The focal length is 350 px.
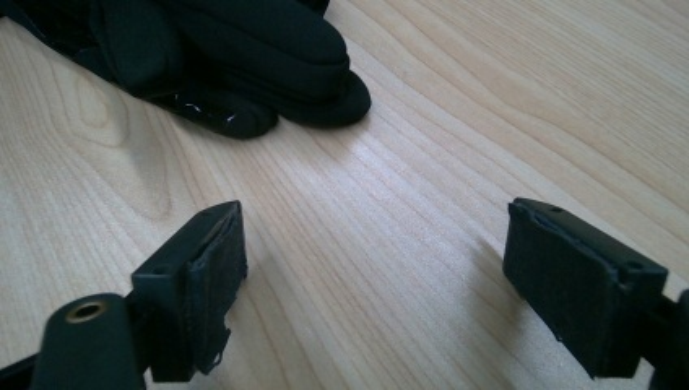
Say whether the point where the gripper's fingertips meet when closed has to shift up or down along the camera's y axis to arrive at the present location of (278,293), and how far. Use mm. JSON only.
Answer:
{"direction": "down", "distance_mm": 22}

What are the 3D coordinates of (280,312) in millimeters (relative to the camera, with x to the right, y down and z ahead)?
(-18, 33, 99)

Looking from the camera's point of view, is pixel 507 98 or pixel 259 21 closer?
pixel 259 21

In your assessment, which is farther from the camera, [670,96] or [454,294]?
[670,96]

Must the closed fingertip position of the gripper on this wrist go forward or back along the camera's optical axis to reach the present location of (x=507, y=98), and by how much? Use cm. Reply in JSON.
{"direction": "forward", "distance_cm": 2.4}

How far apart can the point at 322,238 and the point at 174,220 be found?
47 mm

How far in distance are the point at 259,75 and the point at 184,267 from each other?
79mm

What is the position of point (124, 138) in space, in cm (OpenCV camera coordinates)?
(-7.9, -2.0, 12.6)

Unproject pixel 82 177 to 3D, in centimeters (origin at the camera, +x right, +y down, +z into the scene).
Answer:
(-8.9, -0.6, 11.9)

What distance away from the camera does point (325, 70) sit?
0.377ft

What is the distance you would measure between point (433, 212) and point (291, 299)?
51mm

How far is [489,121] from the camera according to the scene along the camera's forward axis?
0.430 feet

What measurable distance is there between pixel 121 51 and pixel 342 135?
0.081 m

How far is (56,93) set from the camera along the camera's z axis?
13.7cm

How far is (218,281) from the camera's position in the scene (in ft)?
0.235

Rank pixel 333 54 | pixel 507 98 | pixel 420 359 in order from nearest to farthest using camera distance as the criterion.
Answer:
pixel 420 359
pixel 333 54
pixel 507 98

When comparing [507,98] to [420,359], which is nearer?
[420,359]

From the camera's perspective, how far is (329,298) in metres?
0.101

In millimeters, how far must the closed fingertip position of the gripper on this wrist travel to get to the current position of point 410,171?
22

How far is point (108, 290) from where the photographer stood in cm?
10.1

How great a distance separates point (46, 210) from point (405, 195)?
116mm

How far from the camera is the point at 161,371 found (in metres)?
0.062

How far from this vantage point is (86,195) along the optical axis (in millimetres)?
116

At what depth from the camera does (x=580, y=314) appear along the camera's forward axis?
0.216 feet

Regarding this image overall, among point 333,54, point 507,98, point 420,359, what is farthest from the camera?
point 507,98

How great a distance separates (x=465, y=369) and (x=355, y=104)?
89mm

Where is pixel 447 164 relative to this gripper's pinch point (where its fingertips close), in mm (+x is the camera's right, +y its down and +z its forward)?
(27, -17, 10)
